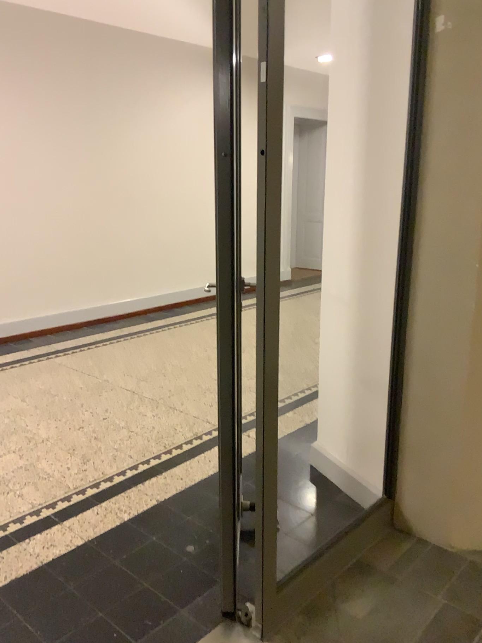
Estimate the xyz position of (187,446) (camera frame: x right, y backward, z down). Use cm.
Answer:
(-31, -323, 71)

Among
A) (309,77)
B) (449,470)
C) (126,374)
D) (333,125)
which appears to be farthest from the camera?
(126,374)

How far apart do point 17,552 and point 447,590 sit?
5.54ft

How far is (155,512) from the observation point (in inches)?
102

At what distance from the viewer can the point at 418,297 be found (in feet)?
7.37

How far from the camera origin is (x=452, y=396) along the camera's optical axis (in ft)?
7.31

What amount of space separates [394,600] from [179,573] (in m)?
0.81

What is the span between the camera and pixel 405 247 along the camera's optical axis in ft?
7.42

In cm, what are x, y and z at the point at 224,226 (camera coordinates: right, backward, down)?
(-5, -165, -28)

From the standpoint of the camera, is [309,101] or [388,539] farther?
[309,101]

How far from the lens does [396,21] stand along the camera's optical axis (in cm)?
215

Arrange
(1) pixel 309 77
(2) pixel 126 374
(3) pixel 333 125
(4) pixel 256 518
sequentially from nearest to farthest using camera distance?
1. (4) pixel 256 518
2. (3) pixel 333 125
3. (1) pixel 309 77
4. (2) pixel 126 374

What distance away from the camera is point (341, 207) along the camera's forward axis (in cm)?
263

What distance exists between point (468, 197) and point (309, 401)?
0.95 meters

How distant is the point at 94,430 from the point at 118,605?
1.51m

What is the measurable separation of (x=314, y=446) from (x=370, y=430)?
445 millimetres

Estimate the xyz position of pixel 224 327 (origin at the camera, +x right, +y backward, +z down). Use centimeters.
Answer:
(-5, -174, 2)

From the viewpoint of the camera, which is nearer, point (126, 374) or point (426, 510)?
point (426, 510)

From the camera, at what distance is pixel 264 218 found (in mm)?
1792

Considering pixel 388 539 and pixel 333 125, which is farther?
pixel 333 125

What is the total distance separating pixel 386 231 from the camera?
7.65 feet

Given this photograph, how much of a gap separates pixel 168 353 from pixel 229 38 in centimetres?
355

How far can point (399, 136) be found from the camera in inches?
85.9
